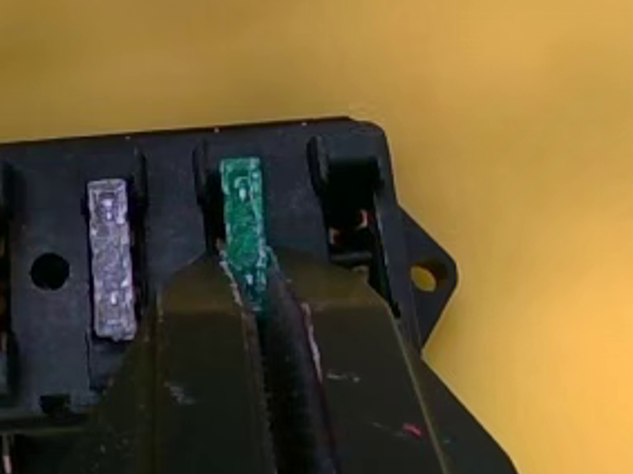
pixel <569, 300>/pixel <180, 361> closer to camera: pixel <180, 361>
extra camera distance pixel <544, 345> compared to pixel <180, 452>: 3 inches
pixel <16, 90> z distance from camera: 5 inches
range pixel <350, 39> to pixel <180, 361>: 4 inches
depth to pixel <350, 39>: 6 inches
depth of pixel <180, 285>: 4 inches
